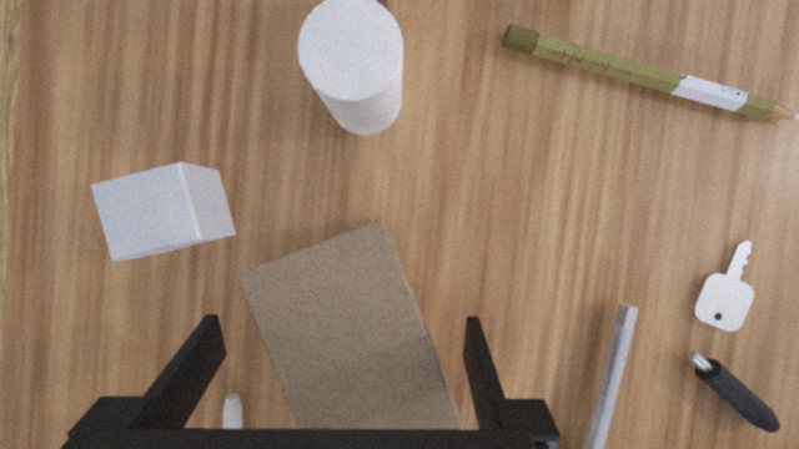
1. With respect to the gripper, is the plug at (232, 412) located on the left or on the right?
Left
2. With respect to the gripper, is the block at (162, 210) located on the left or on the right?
Left
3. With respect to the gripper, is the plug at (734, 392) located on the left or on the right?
Right
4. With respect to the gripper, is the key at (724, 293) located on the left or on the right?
Right
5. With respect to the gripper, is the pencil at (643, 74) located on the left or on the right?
Right
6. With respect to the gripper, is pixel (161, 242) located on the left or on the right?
Left
